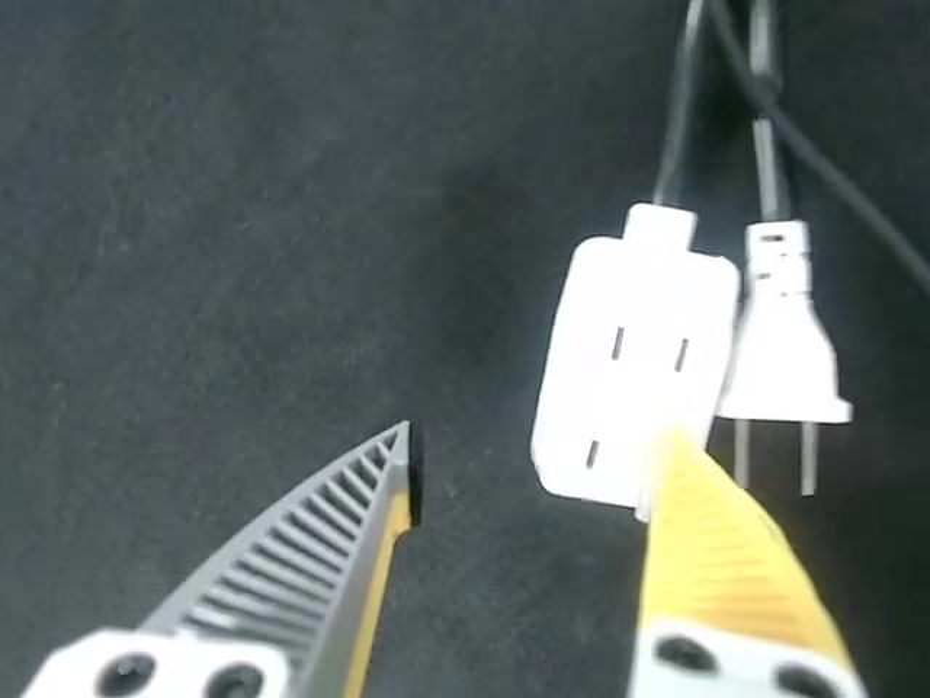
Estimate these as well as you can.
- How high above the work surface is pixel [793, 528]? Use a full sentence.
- Pixel [793, 528] is 0.0 centimetres above the work surface.
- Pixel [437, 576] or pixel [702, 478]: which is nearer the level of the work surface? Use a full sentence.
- Of pixel [437, 576] and pixel [702, 478], pixel [437, 576] is lower.
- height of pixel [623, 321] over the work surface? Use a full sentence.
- Pixel [623, 321] is 2.2 centimetres above the work surface.
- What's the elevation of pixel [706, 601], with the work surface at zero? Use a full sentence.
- Pixel [706, 601] is 6.3 centimetres above the work surface.
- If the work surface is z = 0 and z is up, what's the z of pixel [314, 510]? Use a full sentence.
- Relative to the work surface, the height of pixel [314, 510] is 4.8 centimetres.
